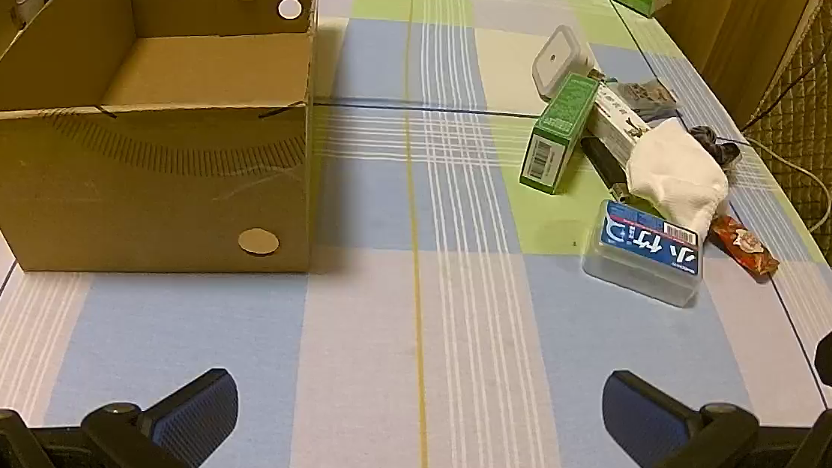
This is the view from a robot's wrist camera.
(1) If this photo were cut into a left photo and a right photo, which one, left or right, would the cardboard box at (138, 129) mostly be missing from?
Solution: Right
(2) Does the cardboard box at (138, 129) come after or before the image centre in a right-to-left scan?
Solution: After
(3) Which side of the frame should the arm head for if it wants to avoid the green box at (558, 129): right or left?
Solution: Left
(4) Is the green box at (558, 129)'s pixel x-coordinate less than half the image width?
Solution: No
